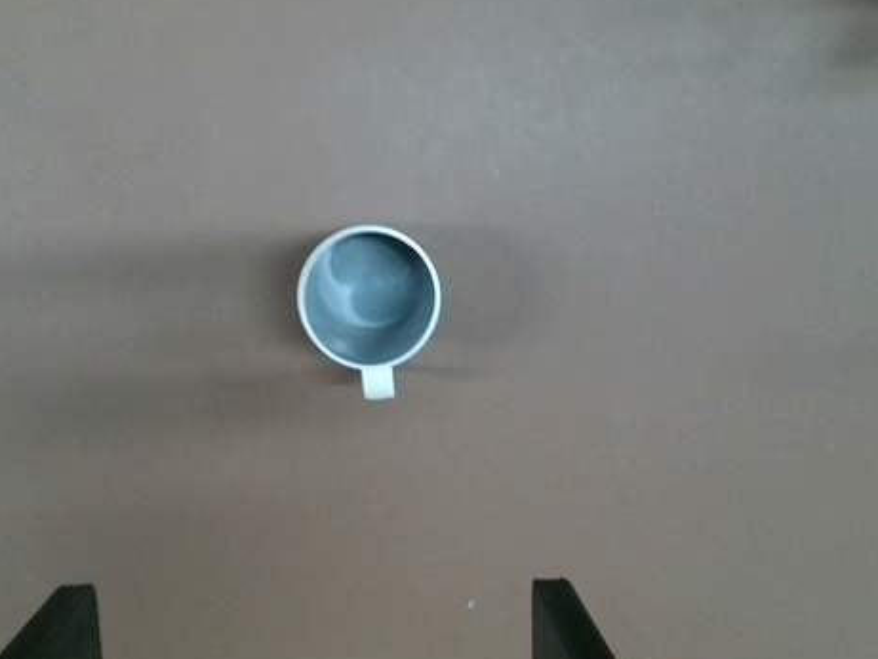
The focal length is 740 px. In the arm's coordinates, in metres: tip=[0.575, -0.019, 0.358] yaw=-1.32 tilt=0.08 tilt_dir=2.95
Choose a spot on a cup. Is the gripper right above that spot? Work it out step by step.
Cup: pixel (368, 282)
Spot straight below the gripper: (364, 313)
Gap right in the picture ~ 0.003 m
Gap up in the picture ~ 0.021 m
Picture right, in the arm's axes = (cos(yaw), sin(yaw)) = (cos(-1.32), sin(-1.32)) = (0.248, -0.969)
Picture up, in the arm's axes = (-sin(yaw), cos(yaw)) = (0.969, 0.248)
Move = gap right * picture right + gap up * picture up = 0.003 * (0.248, -0.969) + 0.021 * (0.969, 0.248) = (0.021, 0.002) m
Target = tip + move = (0.575, -0.019) + (0.021, 0.002) = (0.596, -0.017) m
Distance to move = sqrt(0.021**2 + 0.002**2) = 0.021 m
Lined up (within 0.02 m)? 0.021 >= 0.02, so no
